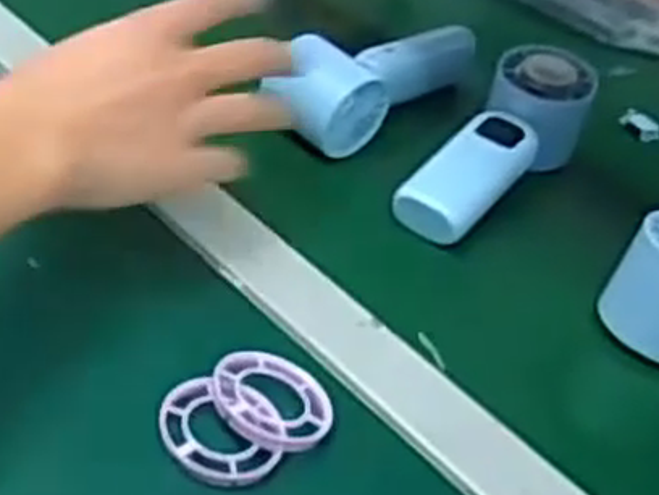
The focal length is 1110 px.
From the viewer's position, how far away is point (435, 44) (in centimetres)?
70.9

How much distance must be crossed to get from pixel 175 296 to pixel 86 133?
0.316ft

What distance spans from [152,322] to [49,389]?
0.186 ft

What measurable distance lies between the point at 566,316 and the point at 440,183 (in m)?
0.089

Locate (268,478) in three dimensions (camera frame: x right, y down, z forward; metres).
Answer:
(-0.027, 0.092, 0.466)

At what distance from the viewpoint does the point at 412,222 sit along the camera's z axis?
0.614 m

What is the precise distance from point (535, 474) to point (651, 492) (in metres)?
0.108

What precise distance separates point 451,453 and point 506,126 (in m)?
0.220

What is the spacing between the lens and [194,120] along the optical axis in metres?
0.514

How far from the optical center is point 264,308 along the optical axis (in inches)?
21.50

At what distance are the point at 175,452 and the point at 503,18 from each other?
578mm

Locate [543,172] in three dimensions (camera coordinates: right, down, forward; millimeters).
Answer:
(122, -47, 712)

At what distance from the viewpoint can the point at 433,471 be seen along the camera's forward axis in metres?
0.499

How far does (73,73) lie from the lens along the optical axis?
476mm

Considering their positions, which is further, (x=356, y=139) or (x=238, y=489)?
(x=356, y=139)

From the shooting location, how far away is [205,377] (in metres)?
0.489

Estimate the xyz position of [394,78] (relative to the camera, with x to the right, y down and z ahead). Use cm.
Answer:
(3.6, -10.1, 67.7)

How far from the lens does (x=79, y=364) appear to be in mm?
479

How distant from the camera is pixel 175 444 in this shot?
0.466 metres
